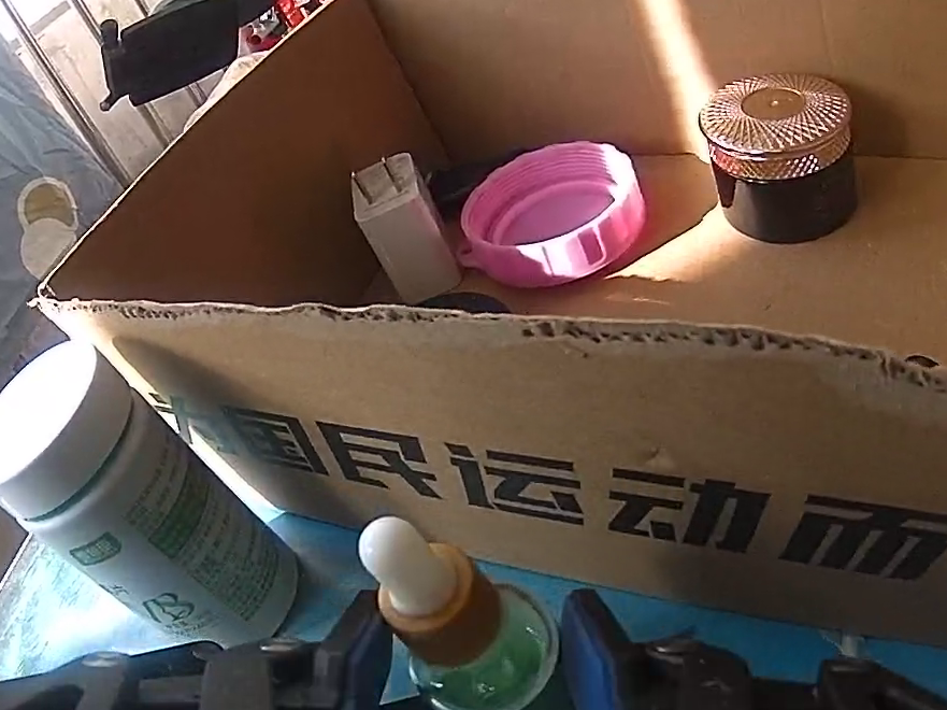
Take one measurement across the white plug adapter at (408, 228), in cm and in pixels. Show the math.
True span ≈ 3.0 cm
Opposite edges: (369, 244), (438, 216)
Span in pixels = √((438 - 369)² + (244 - 216)²) = 74 px
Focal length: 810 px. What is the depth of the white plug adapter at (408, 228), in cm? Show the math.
Depth = focal length · true span / span in pixels = 810 · 3.0 / 74 = 32.8 cm
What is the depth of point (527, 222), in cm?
34.8
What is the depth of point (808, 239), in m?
0.285
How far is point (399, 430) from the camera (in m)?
0.192
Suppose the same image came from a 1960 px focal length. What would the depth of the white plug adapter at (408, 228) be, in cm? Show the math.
Depth = focal length · true span / span in pixels = 1960 · 3.0 / 74 = 79.5 cm
